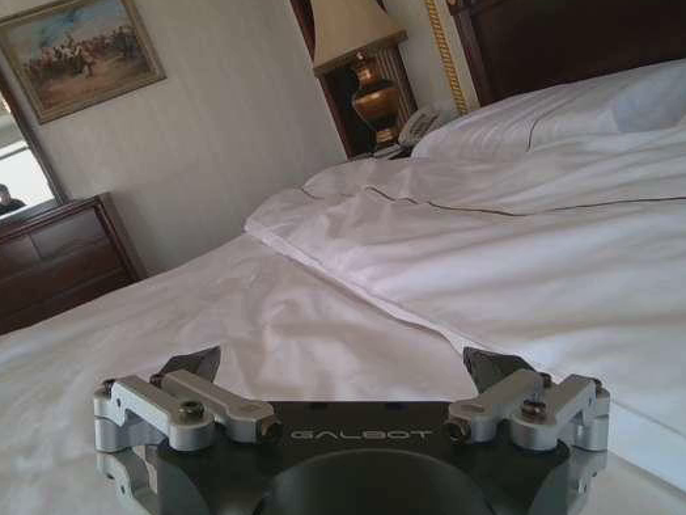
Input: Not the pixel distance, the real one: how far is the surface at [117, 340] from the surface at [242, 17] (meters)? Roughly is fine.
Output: 2.8
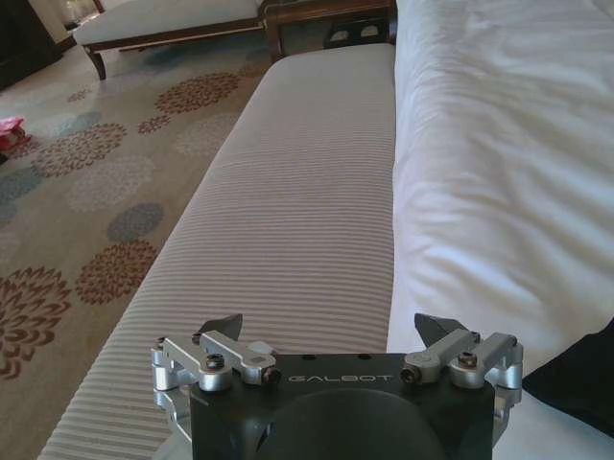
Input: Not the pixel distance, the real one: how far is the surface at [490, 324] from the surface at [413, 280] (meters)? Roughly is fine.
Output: 0.1
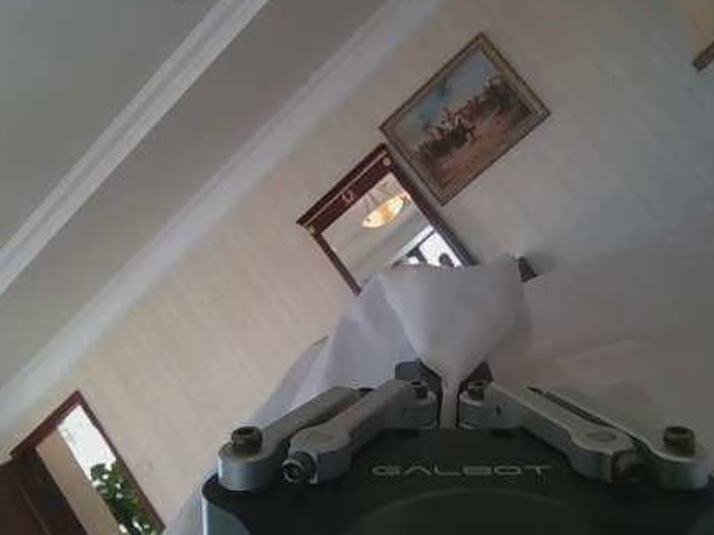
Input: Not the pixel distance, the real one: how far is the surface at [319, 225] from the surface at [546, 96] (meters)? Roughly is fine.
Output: 1.5
